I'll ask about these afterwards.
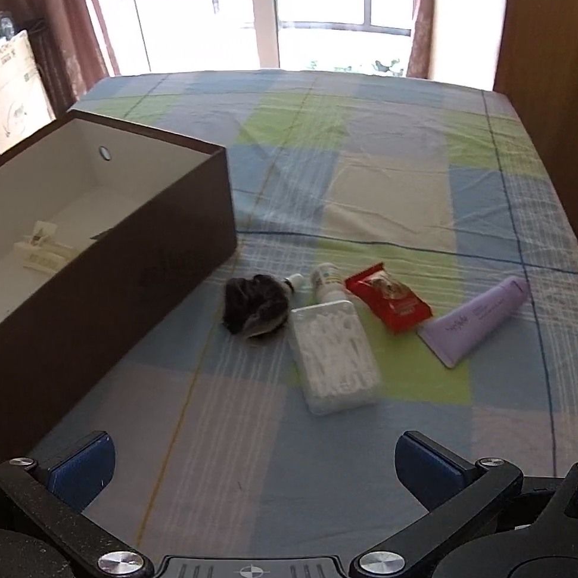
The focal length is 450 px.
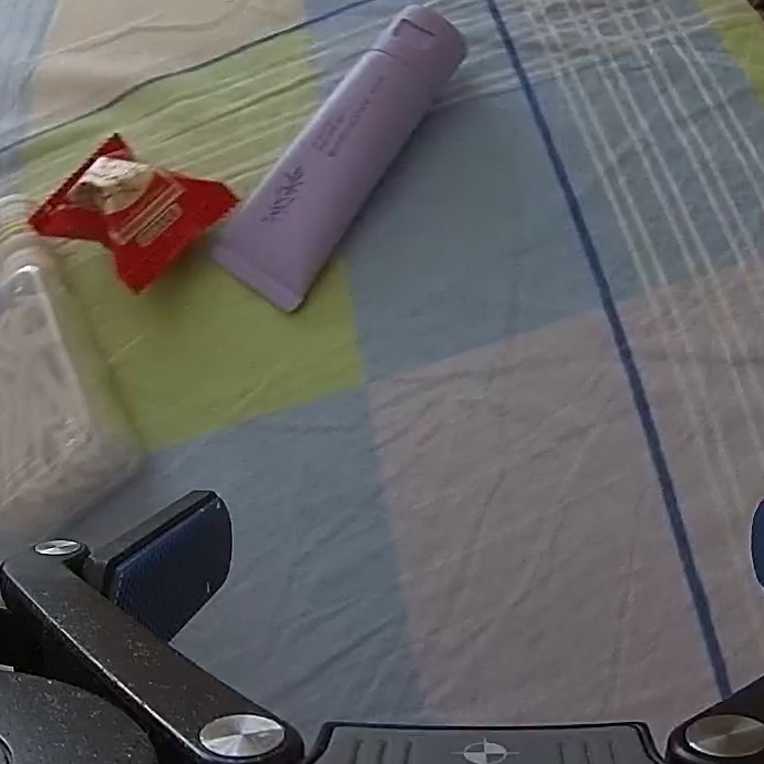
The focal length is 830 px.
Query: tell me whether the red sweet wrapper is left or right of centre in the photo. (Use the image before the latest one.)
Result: right
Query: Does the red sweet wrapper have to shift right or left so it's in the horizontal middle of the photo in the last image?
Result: right
